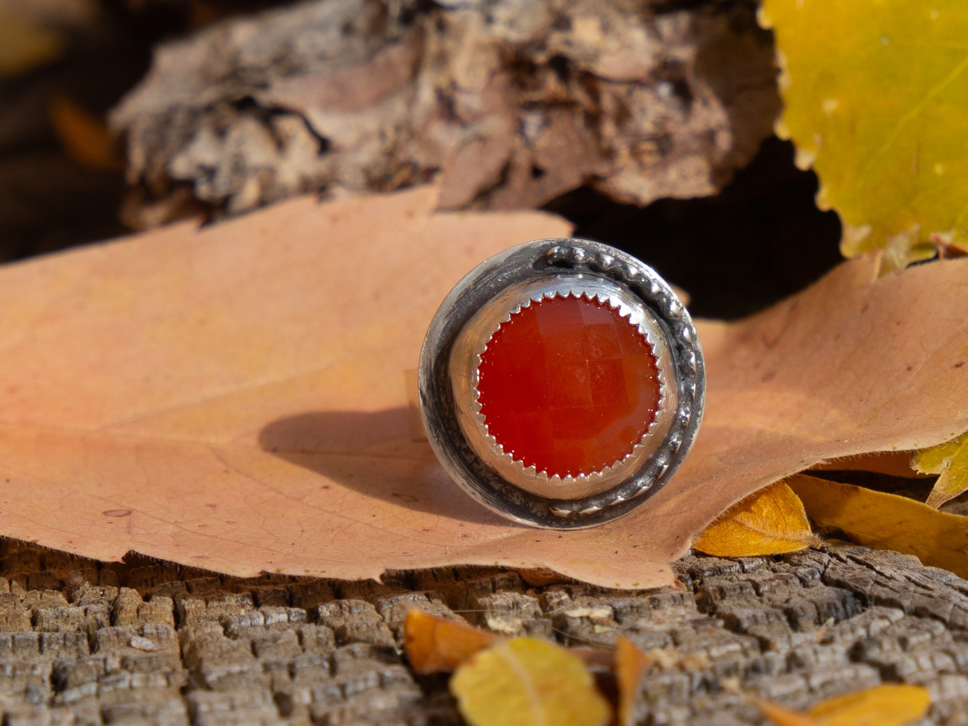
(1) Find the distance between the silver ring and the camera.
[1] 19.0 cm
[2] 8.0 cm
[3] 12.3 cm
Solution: [3] 12.3 cm
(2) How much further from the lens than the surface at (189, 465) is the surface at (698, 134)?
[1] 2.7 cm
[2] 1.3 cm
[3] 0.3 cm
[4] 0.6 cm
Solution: [1] 2.7 cm
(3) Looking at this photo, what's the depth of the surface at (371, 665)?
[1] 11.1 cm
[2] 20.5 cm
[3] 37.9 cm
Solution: [1] 11.1 cm
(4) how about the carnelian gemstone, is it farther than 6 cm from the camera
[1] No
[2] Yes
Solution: [2] Yes
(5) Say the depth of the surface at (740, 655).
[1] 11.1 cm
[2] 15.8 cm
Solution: [1] 11.1 cm
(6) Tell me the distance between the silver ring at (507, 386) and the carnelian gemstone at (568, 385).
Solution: 0.4 cm
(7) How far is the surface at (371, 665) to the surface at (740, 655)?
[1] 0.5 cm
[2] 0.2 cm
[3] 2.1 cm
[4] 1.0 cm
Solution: [3] 2.1 cm
